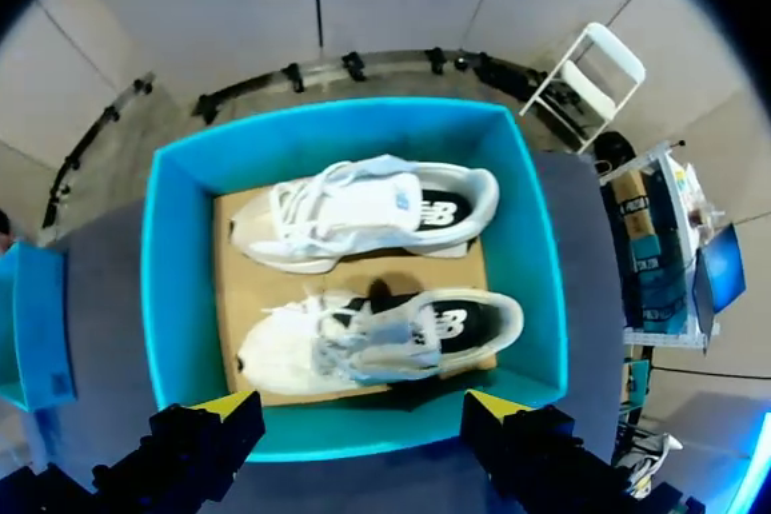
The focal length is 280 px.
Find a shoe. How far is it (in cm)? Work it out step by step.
Position in the image: (387, 200)
Edge pixels: (358, 162), (368, 250)
Size in the image = √((368 - 358)² + (250 - 162)²) = 89 px
Real size ≈ 8.3 cm
Distance from the camera = focal length · real size / size in the image = 280 · 8.3 / 89 = 26.1 cm
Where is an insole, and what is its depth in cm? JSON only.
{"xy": [446, 210], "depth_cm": 30.3}
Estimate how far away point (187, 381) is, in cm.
23.2
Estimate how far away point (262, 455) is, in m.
0.188
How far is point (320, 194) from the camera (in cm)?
24.6
